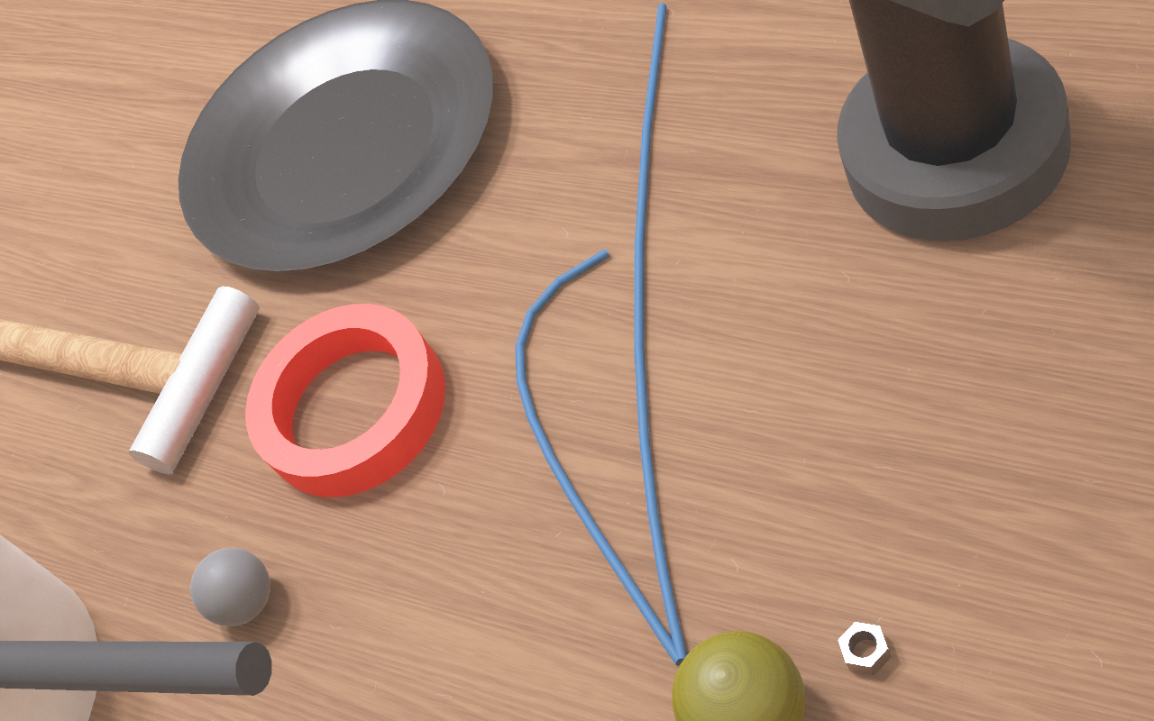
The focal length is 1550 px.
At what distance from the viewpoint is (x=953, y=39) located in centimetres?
69.6

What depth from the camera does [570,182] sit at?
0.890 m

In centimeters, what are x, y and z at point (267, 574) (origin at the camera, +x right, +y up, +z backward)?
(-15.8, -10.9, -79.1)

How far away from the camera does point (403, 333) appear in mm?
839

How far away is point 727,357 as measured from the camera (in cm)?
79.1

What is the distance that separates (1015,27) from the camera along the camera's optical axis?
2.769 feet

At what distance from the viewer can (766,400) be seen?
2.527 ft

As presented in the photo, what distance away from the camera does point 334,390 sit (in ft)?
2.839

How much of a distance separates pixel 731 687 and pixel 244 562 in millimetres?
274

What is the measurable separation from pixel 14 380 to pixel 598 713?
455 millimetres

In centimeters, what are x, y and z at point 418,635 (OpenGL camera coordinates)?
(-7.8, -13.6, -76.4)

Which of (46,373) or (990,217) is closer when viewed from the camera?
(990,217)

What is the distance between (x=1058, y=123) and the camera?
76.0 cm

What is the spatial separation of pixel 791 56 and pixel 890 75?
0.168 meters

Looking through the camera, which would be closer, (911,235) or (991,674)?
(991,674)

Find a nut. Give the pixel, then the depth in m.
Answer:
(856, 637), 0.684 m

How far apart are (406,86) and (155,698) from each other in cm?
40.4

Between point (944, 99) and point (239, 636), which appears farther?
point (239, 636)

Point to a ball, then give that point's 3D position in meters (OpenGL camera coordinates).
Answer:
(230, 587), at (-0.173, -0.113, -0.773)
